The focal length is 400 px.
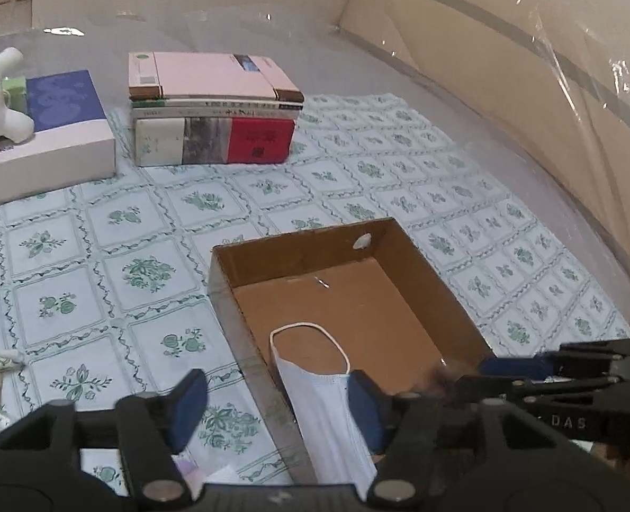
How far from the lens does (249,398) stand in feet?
1.005

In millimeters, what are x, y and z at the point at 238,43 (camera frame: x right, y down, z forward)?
(-194, -583, 952)

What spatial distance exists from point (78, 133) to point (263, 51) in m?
0.695

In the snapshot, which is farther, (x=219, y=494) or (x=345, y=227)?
(x=345, y=227)

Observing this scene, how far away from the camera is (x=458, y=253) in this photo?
560 millimetres

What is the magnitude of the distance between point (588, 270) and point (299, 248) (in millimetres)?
696

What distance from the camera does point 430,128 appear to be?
2.913 ft

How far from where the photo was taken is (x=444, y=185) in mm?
695

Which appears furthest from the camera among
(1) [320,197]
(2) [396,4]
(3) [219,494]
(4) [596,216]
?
(2) [396,4]

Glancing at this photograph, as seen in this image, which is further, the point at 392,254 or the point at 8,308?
the point at 392,254

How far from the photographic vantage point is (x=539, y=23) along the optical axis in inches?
35.98

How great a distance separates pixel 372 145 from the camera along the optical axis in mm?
708

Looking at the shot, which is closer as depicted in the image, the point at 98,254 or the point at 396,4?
the point at 98,254

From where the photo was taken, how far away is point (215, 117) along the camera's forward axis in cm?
47.7

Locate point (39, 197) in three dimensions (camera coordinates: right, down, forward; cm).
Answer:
(-31.9, -7.5, 37.9)

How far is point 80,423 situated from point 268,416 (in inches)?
8.90

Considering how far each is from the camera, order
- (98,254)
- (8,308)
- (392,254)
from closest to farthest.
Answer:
(8,308), (98,254), (392,254)

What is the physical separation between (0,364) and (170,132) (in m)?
0.340

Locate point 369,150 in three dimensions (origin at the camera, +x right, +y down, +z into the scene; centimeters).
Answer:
(9.9, -18.8, 68.6)

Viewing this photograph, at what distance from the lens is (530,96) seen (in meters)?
1.003

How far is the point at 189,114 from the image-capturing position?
0.459 m

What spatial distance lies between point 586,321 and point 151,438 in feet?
2.401

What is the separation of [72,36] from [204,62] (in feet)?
1.895
